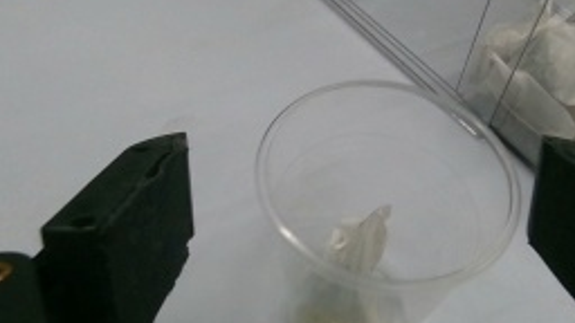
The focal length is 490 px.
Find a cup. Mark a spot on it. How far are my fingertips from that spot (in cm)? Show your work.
Where the fingertips would meet: at (356, 169), depth: about 11.4 cm
Cup: at (385, 176), depth: about 17.2 cm
Ahead = object depth - fingertip depth = 17.2 - 11.4 = 5.8 cm
Right of the fingertips: about 1.5 cm
Down from the fingertips: about 0.6 cm
Straight-line distance = sqrt(ahead^2 + right^2 + down^2) = sqrt(5.8^2 + 1.5^2 + 0.6^2) = 6.0 cm
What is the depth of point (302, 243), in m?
0.113
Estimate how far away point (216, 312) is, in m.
0.196
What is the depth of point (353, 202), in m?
0.179
